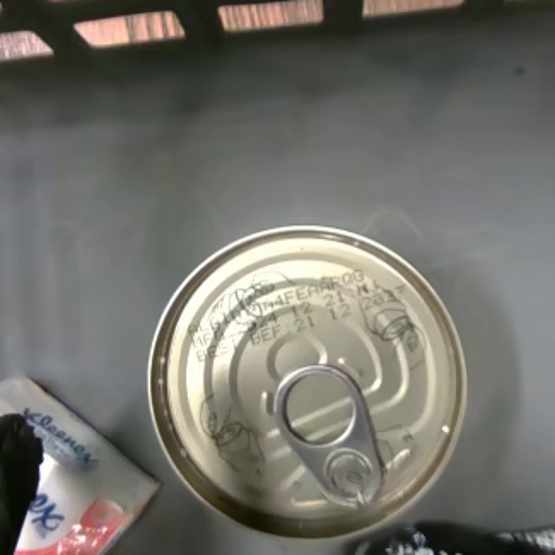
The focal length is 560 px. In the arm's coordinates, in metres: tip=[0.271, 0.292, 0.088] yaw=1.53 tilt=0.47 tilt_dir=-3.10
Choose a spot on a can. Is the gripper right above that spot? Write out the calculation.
Can: at (308, 368)
Where the gripper would land: (317, 390)
Gap right in the image ≈ -0.002 m
Gap up in the image ≈ 0.005 m
Image right, in the arm's axes = (cos(yaw), sin(yaw)) = (cos(1.53), sin(1.53)) = (0.041, 0.999)
Image up, in the arm's axes = (-sin(yaw), cos(yaw)) = (-0.999, 0.041)
Move = gap right × image right + gap up × image up = -0.002 × (0.041, 0.999) + 0.005 × (-0.999, 0.041) = (-0.005, -0.002) m
New position = tip + move = (0.271, 0.292) + (-0.005, -0.002) = (0.266, 0.290) m
Distance to move = √((-0.005)² + (-0.002)²) = 0.005 m
Lined up (within 0.02 m)? 0.005 < 0.02, so yes
